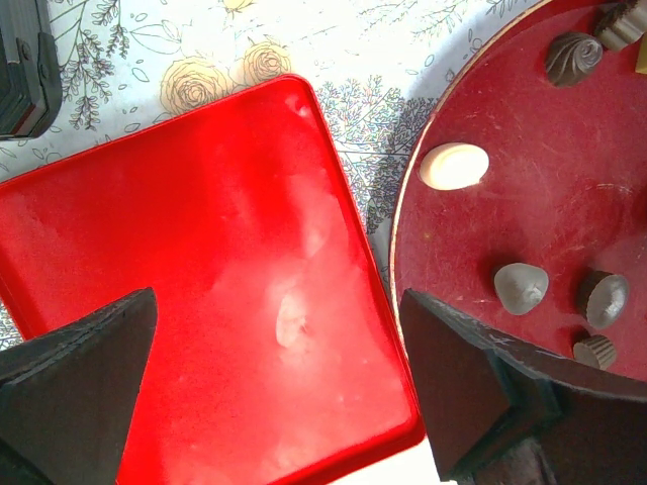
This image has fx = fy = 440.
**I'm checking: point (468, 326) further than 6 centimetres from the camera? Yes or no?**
yes

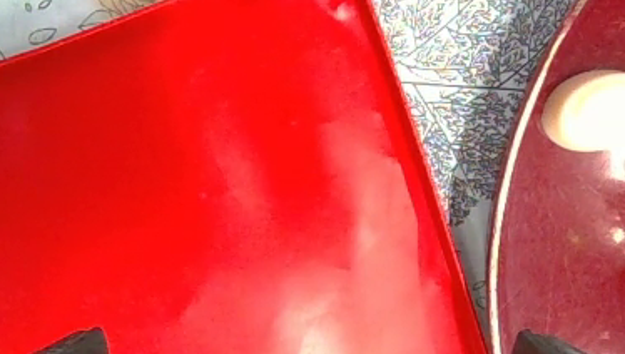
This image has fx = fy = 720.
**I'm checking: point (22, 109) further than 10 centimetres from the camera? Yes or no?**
yes

